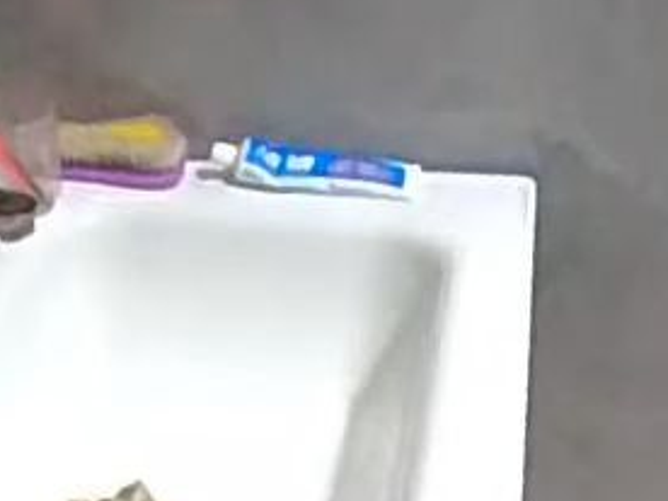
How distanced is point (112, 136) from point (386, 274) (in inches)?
9.23

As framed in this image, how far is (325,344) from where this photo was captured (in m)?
1.162

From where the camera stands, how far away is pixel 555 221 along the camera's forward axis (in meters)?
1.108

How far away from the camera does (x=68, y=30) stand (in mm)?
1125

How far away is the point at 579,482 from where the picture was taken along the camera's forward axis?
1164mm

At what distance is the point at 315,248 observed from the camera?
3.608 ft

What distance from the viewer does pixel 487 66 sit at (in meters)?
1.118

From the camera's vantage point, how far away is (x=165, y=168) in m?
1.105

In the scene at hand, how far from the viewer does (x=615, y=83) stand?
113.4 cm

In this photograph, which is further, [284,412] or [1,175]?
[284,412]

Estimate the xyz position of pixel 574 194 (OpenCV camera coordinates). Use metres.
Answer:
(0.180, -0.041, 1.111)

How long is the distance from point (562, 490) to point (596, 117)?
0.980 ft

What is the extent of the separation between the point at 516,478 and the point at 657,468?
0.940 feet

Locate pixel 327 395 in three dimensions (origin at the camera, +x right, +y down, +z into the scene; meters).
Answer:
(-0.005, 0.120, 1.194)

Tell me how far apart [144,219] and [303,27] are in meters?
0.198

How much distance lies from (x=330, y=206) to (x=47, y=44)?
0.860ft

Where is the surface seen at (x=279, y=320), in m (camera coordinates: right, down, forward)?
(-0.043, 0.056, 1.148)

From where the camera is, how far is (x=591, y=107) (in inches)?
43.38

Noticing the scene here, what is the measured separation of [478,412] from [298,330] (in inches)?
8.07

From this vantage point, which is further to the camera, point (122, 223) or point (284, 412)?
point (284, 412)
